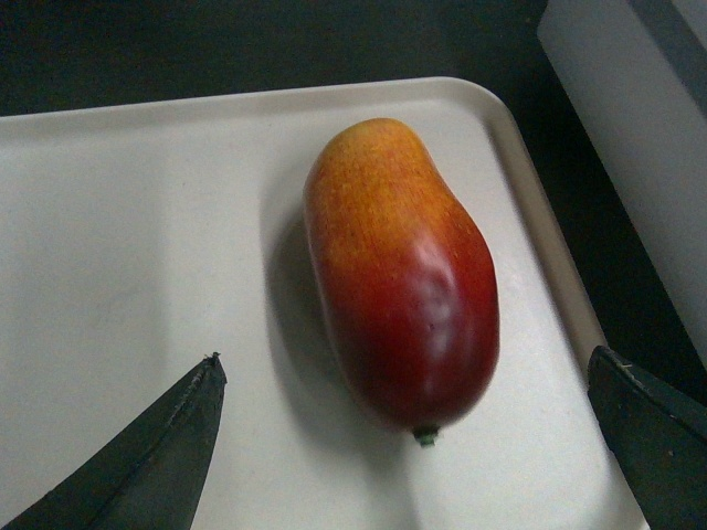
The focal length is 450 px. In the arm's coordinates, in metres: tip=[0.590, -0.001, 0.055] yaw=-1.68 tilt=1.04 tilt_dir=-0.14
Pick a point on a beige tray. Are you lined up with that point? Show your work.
Beige tray: at (133, 243)
Where the gripper would land if lowered straight down: (393, 399)
Gap right in the image ≈ -0.103 m
Gap up in the image ≈ 0.075 m
Image right, in the arm's axes = (cos(yaw), sin(yaw)) = (cos(-1.68), sin(-1.68)) = (-0.109, -0.994)
Image up, in the arm's axes = (-sin(yaw), cos(yaw)) = (0.994, -0.109)
Move = gap right × image right + gap up × image up = -0.103 × (-0.109, -0.994) + 0.075 × (0.994, -0.109) = (0.086, 0.094) m
New position = tip + move = (0.590, -0.001) + (0.086, 0.094) = (0.676, 0.093) m
Length of the move = √(0.086² + 0.094²) = 0.127 m
Lined up (within 0.02 m)? 0.127 ≥ 0.02, so no
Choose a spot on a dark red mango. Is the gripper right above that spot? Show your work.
Dark red mango: at (400, 274)
Where the gripper would land if lowered straight down: (393, 399)
Gap right in the image ≈ 0.003 m
Gap up in the image ≈ 0.031 m
Image right, in the arm's axes = (cos(yaw), sin(yaw)) = (cos(-1.68), sin(-1.68)) = (-0.109, -0.994)
Image up, in the arm's axes = (-sin(yaw), cos(yaw)) = (0.994, -0.109)
Move = gap right × image right + gap up × image up = 0.003 × (-0.109, -0.994) + 0.031 × (0.994, -0.109) = (0.030, -0.006) m
New position = tip + move = (0.590, -0.001) + (0.030, -0.006) = (0.620, -0.007) m
Length of the move = √(0.030² + (-0.006)²) = 0.031 m
Lined up (within 0.02 m)? 0.031 ≥ 0.02, so no
